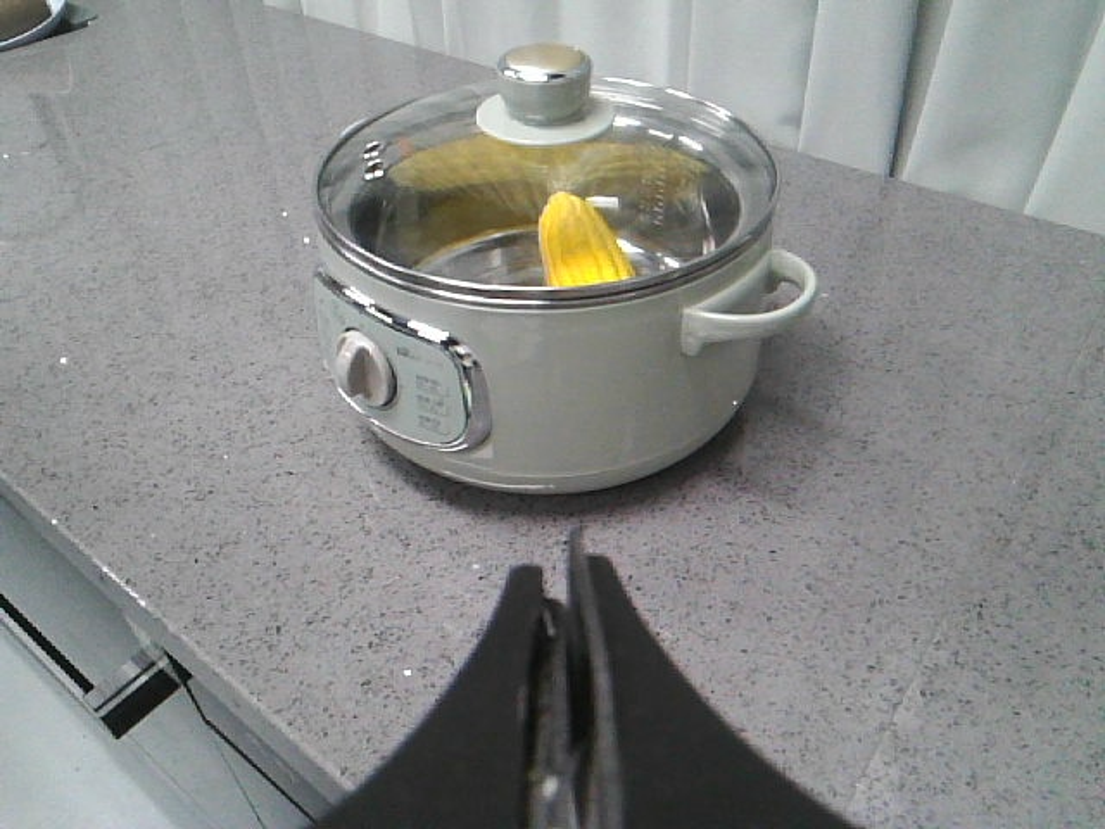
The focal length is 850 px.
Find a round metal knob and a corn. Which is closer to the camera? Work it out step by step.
Round metal knob: pixel (543, 76), depth ~ 39.8 cm
Corn: pixel (580, 254), depth ~ 46.4 cm
Comparison: 39.8 < 46.4
Answer: round metal knob
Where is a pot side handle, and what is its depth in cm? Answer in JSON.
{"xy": [708, 327], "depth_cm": 37.3}
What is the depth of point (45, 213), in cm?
70.3
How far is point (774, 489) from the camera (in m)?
0.457
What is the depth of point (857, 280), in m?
0.609
